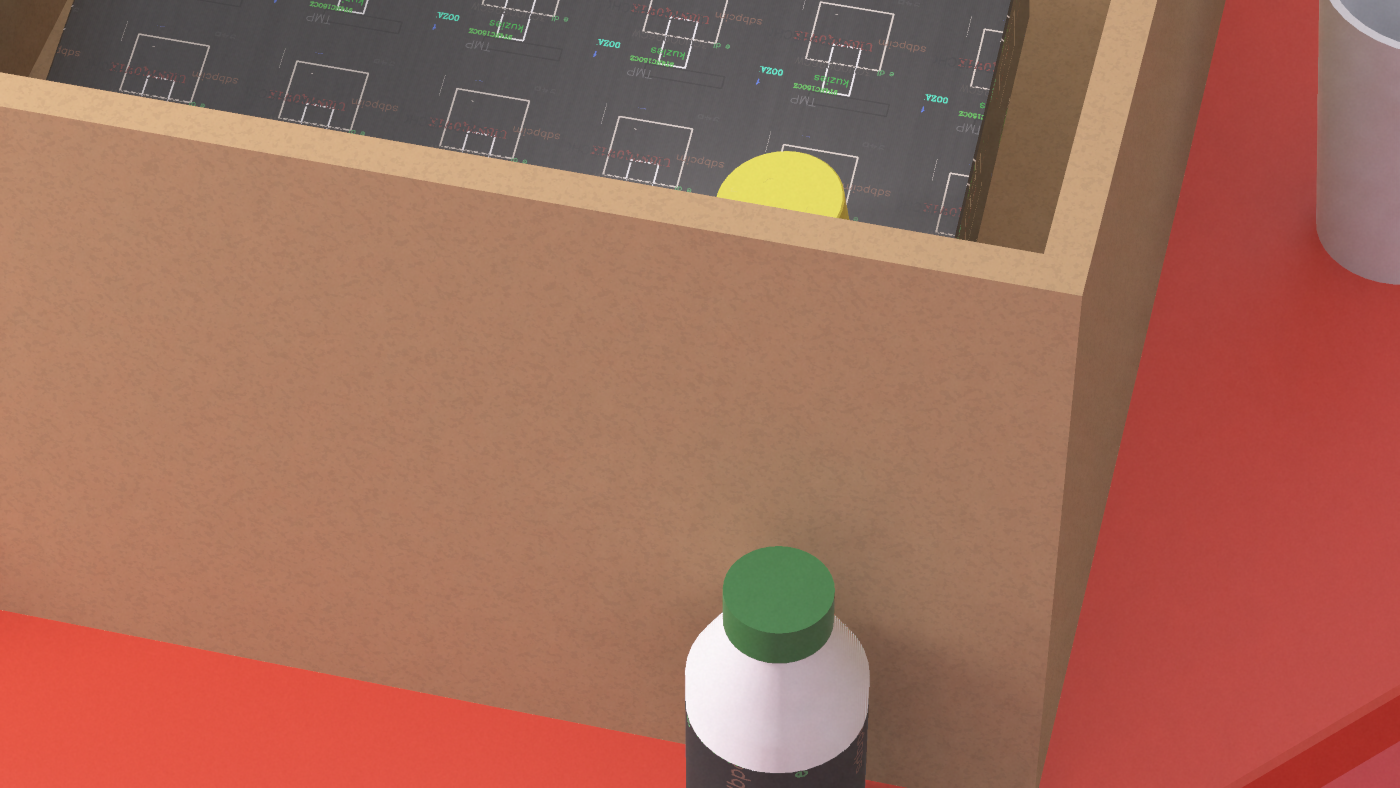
From where the picture was taken, the bottle seen at (777, 682) is about 111.2 centimeters away.
Taking depth into account, the bottle seen at (777, 682) and the spot at pixel (525, 245) are 13.8 centimeters apart.
The estimated distance from the spot at pixel (1049, 621) to the spot at pixel (714, 636) is 9.3 centimeters.
